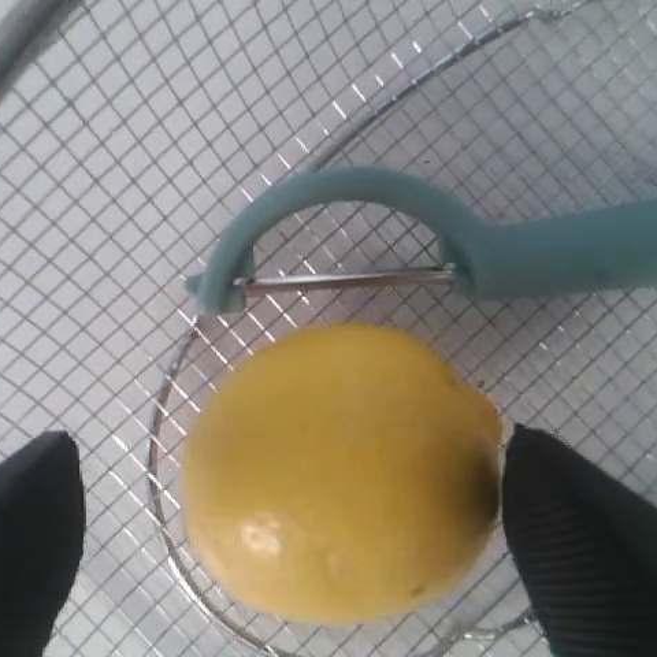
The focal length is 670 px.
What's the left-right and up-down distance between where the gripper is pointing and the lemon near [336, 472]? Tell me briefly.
Just 0.007 metres right and 0.007 metres up.
